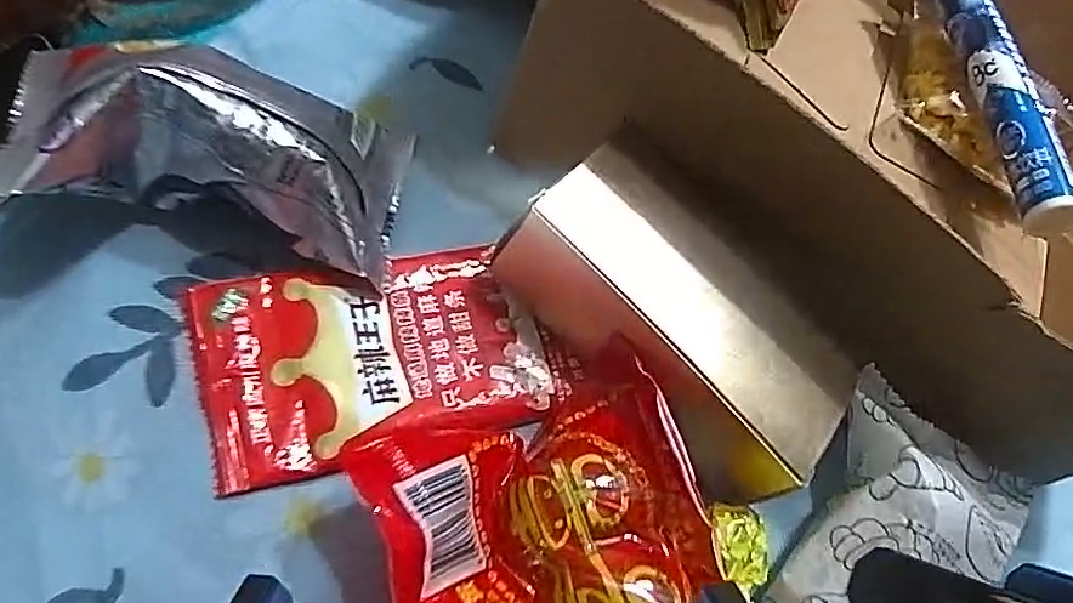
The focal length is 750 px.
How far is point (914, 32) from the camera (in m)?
0.280
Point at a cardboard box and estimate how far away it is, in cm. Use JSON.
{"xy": [609, 254], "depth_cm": 17.5}
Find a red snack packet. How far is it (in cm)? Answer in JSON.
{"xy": [306, 358], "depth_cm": 19.4}
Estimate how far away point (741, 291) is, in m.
0.184
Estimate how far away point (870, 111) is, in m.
0.270
